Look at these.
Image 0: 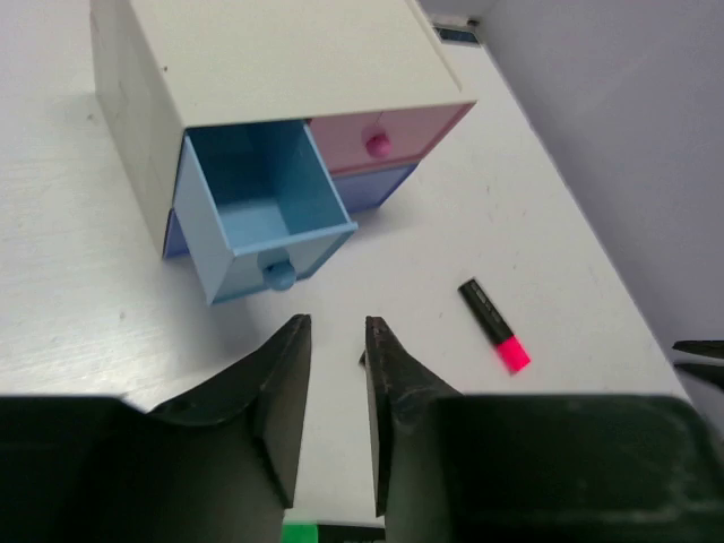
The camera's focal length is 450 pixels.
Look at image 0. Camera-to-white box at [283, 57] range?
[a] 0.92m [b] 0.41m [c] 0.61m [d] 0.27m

d

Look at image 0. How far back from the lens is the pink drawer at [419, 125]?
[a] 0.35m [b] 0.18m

a

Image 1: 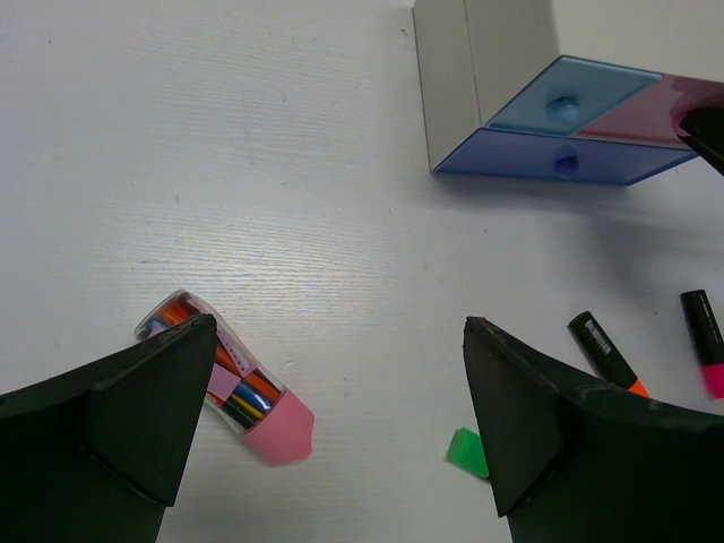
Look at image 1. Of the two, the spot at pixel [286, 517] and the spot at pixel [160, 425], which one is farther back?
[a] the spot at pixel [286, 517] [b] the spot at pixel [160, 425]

a

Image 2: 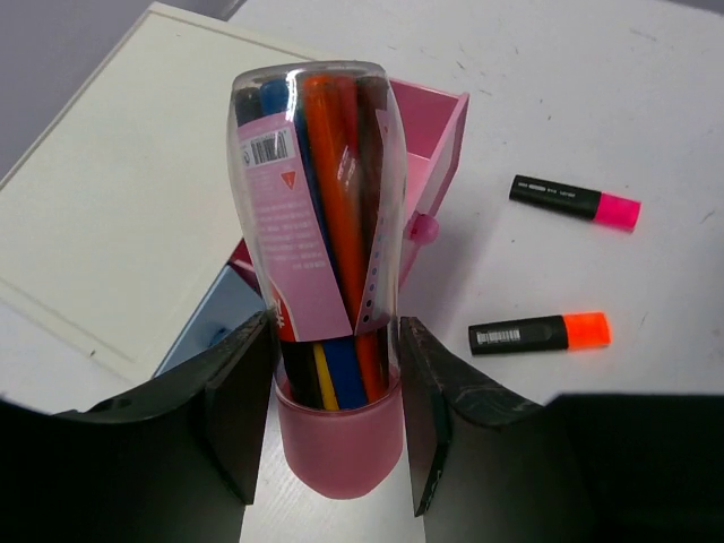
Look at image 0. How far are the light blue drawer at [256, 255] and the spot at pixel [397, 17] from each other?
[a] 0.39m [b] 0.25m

b

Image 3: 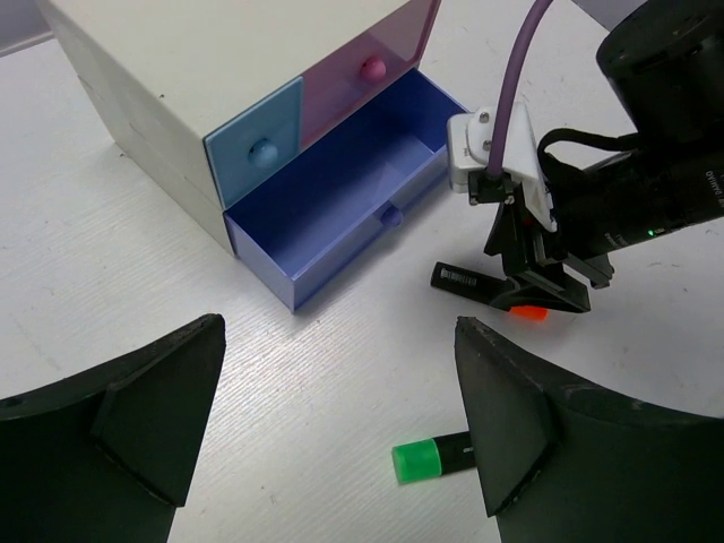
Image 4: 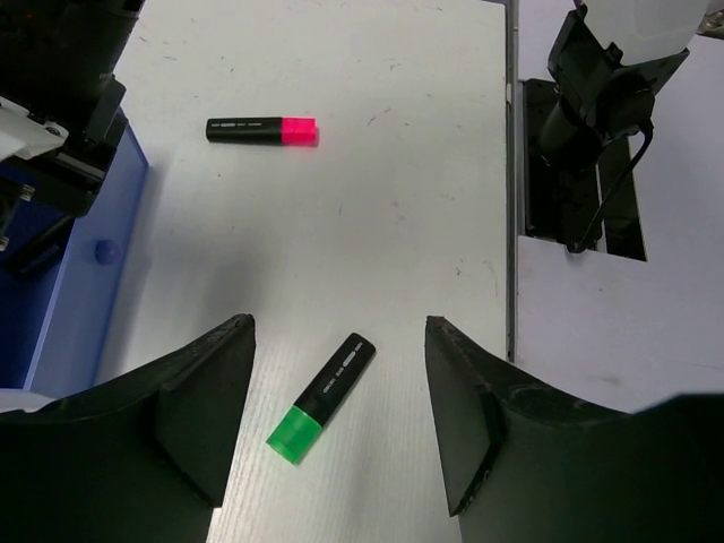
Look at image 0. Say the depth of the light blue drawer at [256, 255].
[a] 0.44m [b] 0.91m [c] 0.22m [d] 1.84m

c

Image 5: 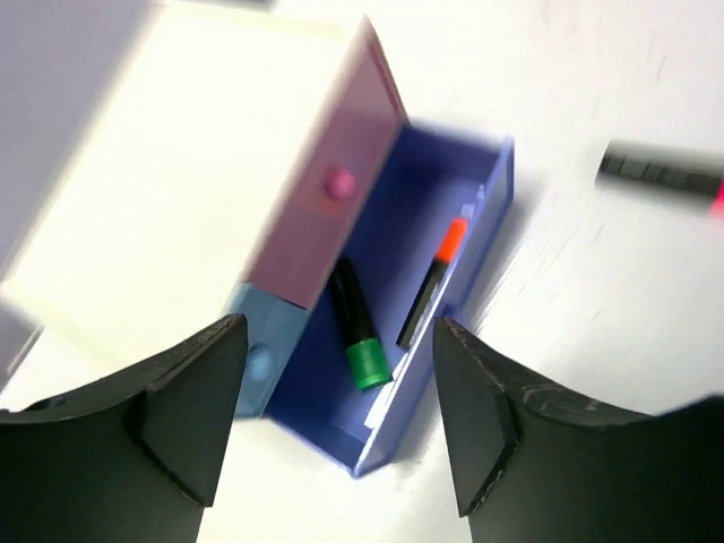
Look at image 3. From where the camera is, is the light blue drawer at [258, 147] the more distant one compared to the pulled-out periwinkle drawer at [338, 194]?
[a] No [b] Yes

a

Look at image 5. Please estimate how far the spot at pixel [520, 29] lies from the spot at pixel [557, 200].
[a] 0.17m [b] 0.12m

a

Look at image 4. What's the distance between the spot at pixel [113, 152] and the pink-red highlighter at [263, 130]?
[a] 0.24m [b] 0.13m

a

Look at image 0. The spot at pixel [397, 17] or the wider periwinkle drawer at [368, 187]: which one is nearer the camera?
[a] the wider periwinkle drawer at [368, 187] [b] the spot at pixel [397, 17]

b

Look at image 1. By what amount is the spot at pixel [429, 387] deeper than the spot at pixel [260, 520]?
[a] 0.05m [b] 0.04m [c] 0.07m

a

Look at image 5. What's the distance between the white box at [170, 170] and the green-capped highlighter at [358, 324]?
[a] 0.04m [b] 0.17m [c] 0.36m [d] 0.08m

b

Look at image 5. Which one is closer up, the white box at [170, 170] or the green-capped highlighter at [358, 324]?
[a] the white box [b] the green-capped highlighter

a

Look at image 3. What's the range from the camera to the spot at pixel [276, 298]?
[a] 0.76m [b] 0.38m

b

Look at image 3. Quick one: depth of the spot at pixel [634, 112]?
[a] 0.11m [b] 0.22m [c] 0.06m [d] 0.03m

b

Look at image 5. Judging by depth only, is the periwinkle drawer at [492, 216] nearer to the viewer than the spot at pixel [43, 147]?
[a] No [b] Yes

b

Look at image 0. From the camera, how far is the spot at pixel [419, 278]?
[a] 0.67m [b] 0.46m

b

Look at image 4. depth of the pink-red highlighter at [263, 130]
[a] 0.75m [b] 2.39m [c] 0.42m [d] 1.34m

c

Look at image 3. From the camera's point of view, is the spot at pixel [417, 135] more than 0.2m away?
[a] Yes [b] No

a

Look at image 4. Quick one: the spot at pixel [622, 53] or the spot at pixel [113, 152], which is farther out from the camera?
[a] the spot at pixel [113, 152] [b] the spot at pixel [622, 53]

b

